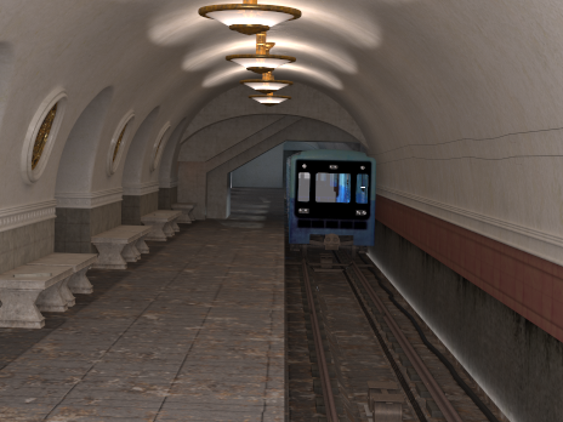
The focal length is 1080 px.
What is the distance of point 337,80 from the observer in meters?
23.8

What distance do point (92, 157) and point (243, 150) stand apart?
565 inches

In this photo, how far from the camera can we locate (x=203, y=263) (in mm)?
18632

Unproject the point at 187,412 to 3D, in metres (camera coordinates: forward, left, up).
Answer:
(7.84, 0.68, -1.46)

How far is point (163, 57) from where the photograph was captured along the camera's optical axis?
17187 mm

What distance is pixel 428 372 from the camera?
1381 cm

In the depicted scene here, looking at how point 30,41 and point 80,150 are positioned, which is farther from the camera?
point 80,150

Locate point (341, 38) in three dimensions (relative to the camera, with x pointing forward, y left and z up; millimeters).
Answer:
(16788, -938, 2707)

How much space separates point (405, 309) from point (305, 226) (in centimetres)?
656

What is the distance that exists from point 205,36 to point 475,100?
6.42 metres

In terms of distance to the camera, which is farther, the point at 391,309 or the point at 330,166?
the point at 330,166

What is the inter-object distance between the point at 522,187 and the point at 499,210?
4.41 ft

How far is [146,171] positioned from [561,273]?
49.8 feet

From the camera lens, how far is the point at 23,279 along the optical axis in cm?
1131

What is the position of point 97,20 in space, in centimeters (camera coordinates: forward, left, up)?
(1176, 204, 212)

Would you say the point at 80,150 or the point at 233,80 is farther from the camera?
the point at 233,80

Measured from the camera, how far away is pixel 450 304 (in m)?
16.7

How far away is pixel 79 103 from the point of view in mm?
14252

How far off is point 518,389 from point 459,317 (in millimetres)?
4007

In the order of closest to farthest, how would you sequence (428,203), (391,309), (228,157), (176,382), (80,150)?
(176,382)
(80,150)
(428,203)
(391,309)
(228,157)

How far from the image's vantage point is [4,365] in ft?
30.5

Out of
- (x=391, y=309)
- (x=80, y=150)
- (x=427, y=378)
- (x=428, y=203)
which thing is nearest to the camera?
(x=427, y=378)

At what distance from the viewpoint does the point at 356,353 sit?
55.5 feet
